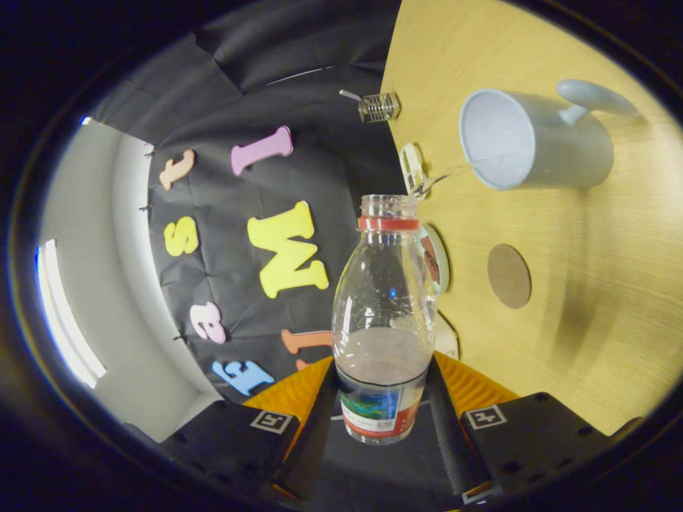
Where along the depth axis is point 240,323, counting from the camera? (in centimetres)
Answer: About 98 cm
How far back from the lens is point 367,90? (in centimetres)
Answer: About 75 cm
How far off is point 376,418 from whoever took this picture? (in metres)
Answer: About 0.10 m
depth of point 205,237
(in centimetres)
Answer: About 94 cm
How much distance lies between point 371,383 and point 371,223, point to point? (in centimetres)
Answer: About 9 cm
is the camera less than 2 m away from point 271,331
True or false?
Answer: True
